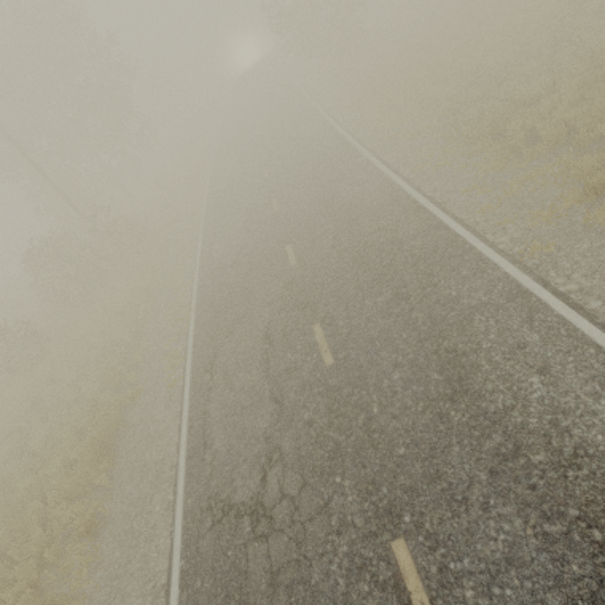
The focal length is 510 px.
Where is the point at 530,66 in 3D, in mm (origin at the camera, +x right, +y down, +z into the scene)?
(6774, -7049, 17274)

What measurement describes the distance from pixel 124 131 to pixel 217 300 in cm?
2301

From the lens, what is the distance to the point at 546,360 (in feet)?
25.0

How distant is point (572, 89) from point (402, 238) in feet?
19.5

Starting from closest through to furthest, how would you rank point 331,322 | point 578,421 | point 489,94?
point 578,421 < point 331,322 < point 489,94

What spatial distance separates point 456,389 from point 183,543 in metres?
5.15

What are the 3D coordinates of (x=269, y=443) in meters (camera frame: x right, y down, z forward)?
(-0.62, 2.57, 9.00)

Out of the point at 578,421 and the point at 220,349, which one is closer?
the point at 578,421

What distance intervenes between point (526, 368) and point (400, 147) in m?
12.0

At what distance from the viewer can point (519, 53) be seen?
19.1 meters

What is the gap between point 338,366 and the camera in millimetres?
9755

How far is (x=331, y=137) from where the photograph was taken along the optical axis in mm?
22803

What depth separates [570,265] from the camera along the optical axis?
30.6 ft

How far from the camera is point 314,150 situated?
22576 mm

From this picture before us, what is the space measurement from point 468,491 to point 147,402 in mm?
9264

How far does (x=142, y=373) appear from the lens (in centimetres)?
1482

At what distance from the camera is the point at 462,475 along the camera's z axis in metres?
6.67

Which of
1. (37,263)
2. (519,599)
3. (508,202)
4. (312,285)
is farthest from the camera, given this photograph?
(37,263)

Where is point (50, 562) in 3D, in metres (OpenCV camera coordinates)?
(-5.32, 5.48, 9.68)

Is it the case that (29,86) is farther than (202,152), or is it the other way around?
(202,152)

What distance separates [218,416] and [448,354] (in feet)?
15.9

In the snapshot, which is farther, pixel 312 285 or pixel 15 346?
pixel 15 346
